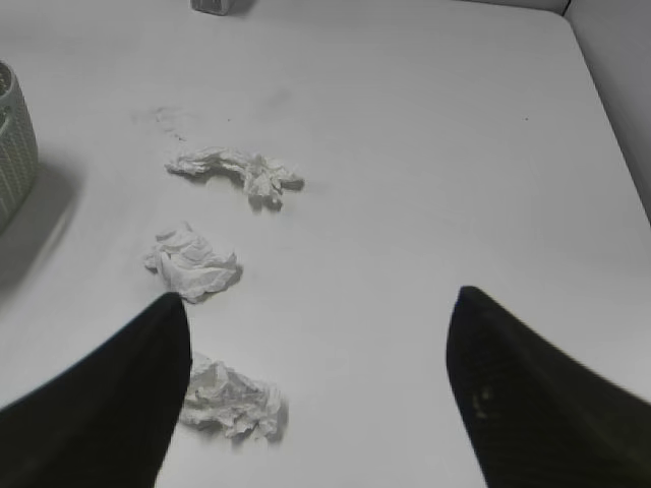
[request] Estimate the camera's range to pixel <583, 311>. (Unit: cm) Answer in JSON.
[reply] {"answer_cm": 35.6}
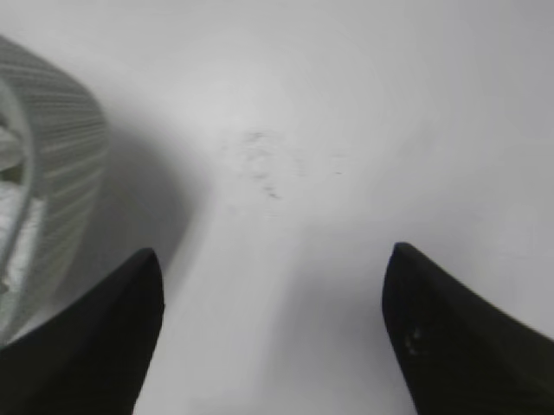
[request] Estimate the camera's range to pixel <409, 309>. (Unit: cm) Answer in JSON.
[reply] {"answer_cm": 10.1}
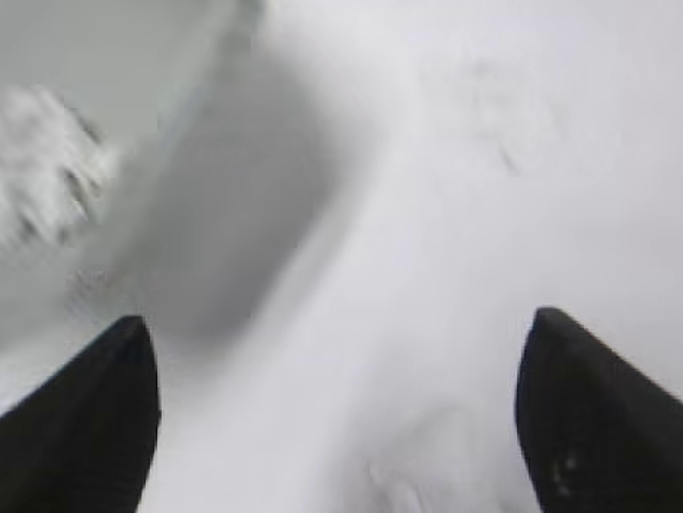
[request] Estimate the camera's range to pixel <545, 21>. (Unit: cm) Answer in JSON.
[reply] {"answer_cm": 28.3}
